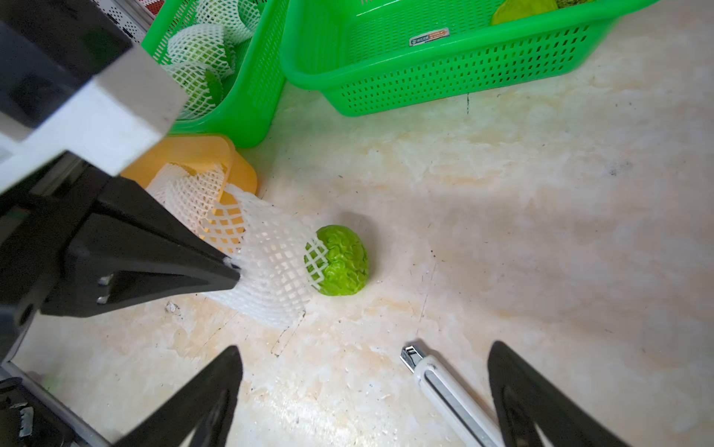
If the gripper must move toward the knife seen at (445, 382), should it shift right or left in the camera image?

right

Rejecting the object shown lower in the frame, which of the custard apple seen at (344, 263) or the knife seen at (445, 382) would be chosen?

the custard apple

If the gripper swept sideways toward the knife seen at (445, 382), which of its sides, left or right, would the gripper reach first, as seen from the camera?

left

